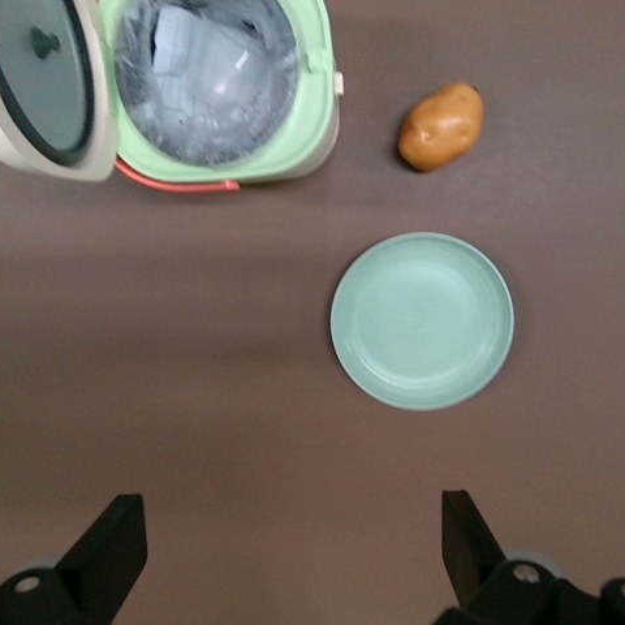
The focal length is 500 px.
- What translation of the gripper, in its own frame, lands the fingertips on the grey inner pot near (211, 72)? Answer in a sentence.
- The fingertips will meet the grey inner pot near (211, 72) after a gripper-frame move of 7.7 cm left, 19.9 cm up and 23.1 cm forward.
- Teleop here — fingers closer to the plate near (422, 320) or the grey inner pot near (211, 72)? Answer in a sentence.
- Of the plate near (422, 320) and the grey inner pot near (211, 72), the one closer to the gripper's fingertips is the grey inner pot.
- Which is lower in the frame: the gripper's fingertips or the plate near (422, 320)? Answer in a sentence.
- The gripper's fingertips are lower in the frame.
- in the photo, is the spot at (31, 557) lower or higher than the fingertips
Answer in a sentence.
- The spot at (31, 557) is lower in the photo.
